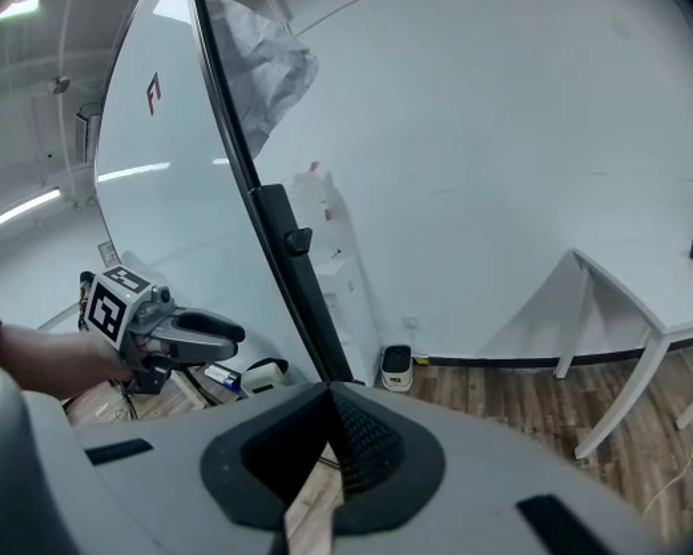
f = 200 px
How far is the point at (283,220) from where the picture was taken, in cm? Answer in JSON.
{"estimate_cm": 17.5}
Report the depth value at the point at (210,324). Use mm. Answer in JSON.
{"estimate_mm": 247}
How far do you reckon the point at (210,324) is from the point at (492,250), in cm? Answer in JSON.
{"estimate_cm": 112.4}
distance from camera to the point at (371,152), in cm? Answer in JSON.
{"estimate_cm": 90.2}
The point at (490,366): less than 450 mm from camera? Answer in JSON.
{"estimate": false}
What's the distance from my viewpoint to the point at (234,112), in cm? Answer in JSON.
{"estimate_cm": 14.8}
